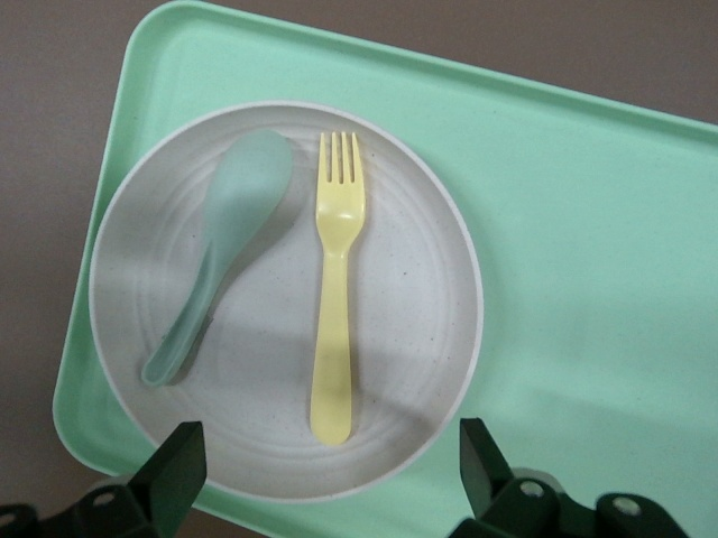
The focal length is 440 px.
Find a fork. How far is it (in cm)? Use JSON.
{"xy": [336, 303], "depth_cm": 22.4}
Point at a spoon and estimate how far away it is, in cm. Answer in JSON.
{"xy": [219, 252], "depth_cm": 21.9}
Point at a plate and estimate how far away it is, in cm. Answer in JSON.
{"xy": [415, 336], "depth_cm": 22.8}
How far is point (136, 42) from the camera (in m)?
0.228
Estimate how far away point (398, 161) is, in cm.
20.7
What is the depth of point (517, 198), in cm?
21.7
